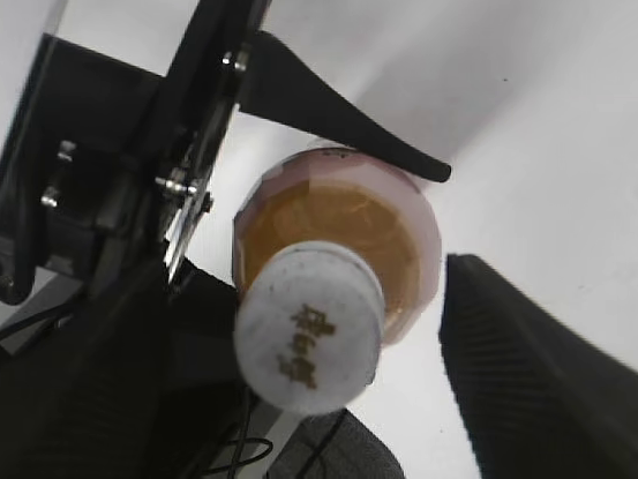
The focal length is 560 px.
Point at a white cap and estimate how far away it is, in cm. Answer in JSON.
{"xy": [312, 314], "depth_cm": 11.0}
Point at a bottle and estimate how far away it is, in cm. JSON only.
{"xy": [329, 247], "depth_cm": 12.3}
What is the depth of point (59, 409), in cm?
6.9
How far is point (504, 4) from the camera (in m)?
0.31
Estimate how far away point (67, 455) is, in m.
0.07
